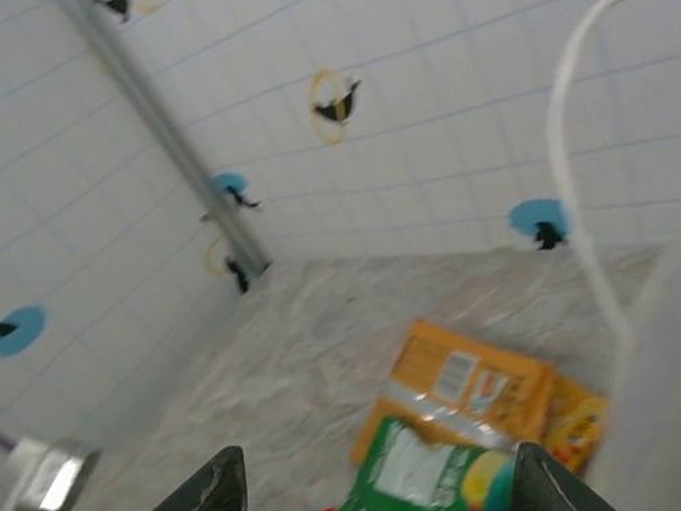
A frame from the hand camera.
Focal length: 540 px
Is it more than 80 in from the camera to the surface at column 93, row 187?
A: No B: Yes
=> A
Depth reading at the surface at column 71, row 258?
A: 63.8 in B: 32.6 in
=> B
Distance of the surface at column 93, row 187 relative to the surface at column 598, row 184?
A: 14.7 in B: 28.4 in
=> B
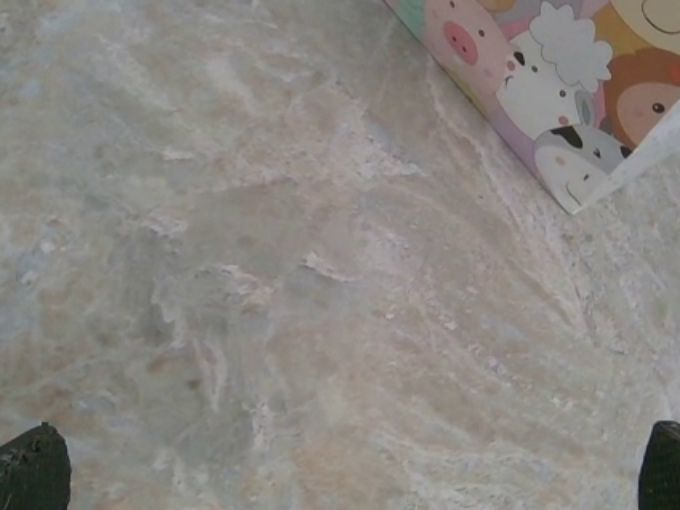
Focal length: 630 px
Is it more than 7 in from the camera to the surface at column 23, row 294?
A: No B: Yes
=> B
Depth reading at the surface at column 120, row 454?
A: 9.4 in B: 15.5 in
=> A
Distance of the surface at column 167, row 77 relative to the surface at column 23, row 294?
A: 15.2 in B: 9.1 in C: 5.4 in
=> C
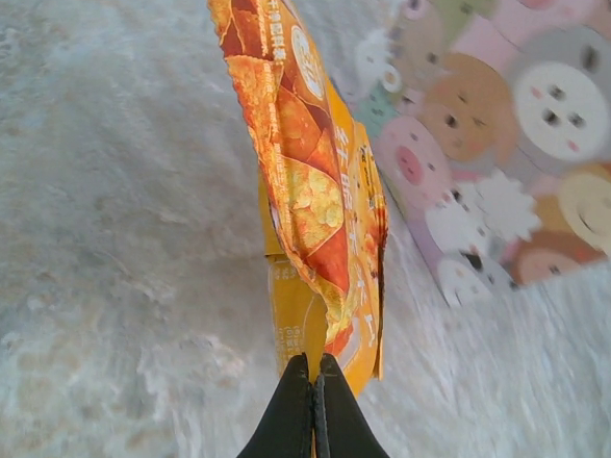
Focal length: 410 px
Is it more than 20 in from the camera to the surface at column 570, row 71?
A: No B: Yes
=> A
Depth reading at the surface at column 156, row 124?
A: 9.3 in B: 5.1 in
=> A
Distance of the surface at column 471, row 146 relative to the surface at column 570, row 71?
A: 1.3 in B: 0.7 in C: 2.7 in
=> C
